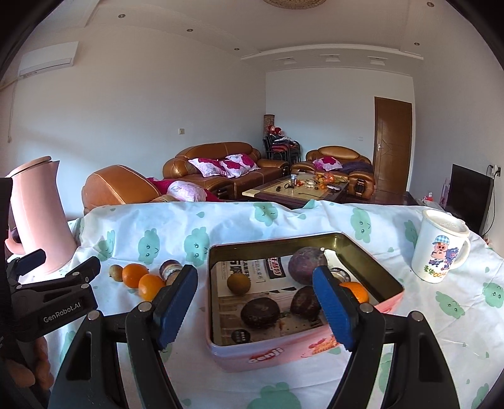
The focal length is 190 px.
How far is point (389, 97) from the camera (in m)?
2.824
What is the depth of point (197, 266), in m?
0.273
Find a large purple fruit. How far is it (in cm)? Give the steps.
Position in the image: (307, 259)
Endpoints: (294, 279), (319, 248)
Apparent size = √((319 − 294)² + (279 − 248)²) = 40 px
Actual size ≈ 4.9 cm
Depth = focal length × actual size / apparent size = 190 × 4.9 / 40 = 23.3 cm
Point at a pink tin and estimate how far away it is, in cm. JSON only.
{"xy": [386, 291], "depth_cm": 17.9}
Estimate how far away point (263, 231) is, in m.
0.305
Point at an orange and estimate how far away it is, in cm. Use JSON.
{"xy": [134, 271], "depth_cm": 21.6}
